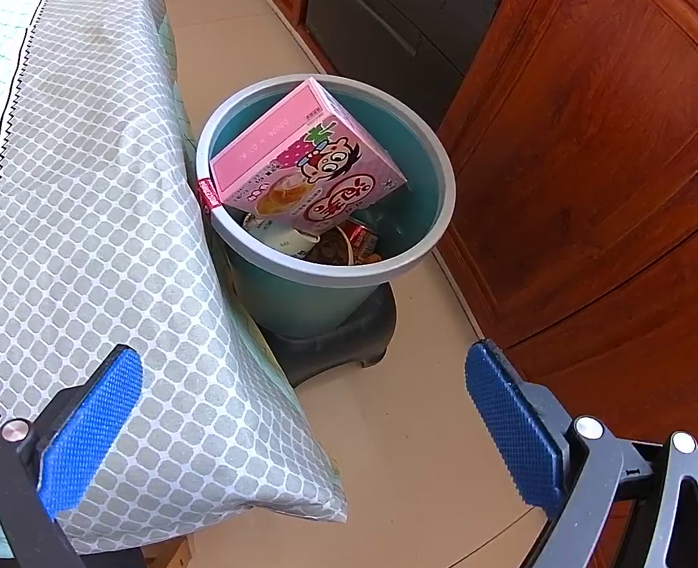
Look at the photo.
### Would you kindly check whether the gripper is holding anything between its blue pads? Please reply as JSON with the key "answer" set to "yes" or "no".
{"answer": "no"}

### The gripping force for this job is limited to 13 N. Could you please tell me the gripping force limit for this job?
13 N

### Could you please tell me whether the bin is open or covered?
The bin is open at the top.

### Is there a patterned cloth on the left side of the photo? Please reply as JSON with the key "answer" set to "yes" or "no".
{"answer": "yes"}

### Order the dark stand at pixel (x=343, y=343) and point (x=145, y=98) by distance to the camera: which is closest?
Pretty sure it's point (x=145, y=98).

